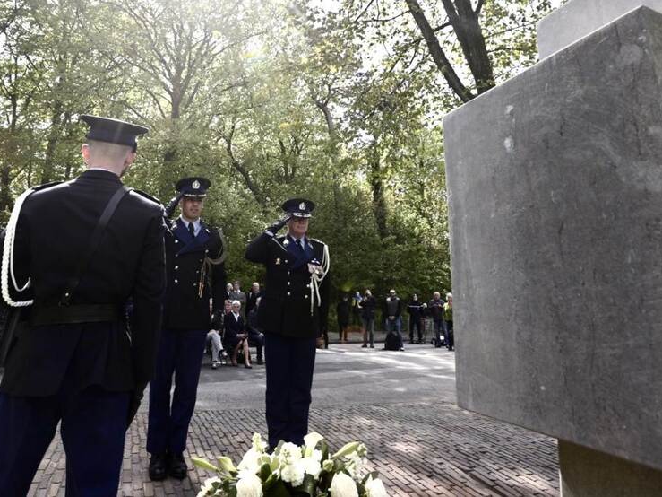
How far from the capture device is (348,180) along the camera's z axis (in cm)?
2857

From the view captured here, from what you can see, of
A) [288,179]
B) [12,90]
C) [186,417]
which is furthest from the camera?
[288,179]

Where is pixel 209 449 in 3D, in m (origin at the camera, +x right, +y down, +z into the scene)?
(-1.05, 1.73, 4.98)

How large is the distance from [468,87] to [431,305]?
39.0 feet

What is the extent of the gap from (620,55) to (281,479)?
164cm

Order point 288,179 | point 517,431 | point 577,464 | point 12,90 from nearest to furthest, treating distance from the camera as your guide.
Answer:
1. point 577,464
2. point 517,431
3. point 12,90
4. point 288,179

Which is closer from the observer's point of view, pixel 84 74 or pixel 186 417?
pixel 186 417

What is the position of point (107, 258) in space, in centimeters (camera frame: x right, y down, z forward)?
(-99, 5, 257)

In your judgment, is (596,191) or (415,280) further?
(415,280)

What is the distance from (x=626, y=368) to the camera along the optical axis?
5.06ft

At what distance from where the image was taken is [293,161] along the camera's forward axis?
30881mm

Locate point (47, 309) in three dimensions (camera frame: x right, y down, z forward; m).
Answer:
(-1.22, 0.26, 2.51)

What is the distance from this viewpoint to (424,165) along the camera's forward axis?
23.2m

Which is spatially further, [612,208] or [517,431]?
[517,431]

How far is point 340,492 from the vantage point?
1826mm

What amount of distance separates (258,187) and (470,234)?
28.5 meters

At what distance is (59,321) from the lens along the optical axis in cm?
249

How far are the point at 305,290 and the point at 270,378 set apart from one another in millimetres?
801

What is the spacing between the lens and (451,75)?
10775mm

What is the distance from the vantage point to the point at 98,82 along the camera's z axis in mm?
20397

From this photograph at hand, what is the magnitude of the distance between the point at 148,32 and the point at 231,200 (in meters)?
6.71

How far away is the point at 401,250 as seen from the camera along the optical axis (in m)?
28.5

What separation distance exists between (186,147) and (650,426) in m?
20.1
